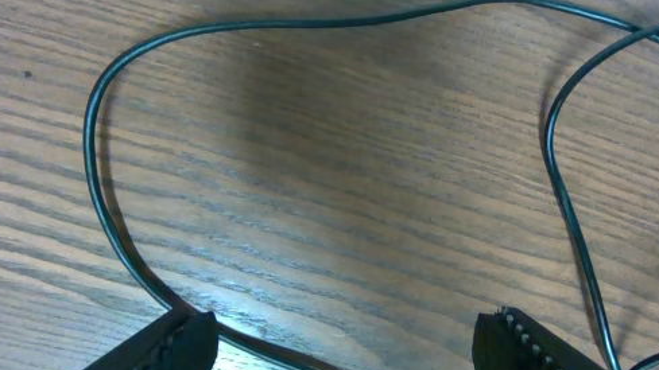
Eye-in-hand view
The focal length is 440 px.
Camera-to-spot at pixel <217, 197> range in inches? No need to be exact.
8 inches
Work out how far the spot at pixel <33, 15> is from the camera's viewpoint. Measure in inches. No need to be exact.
8 inches
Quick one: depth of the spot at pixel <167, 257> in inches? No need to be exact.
8 inches
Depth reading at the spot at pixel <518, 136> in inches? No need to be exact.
9 inches
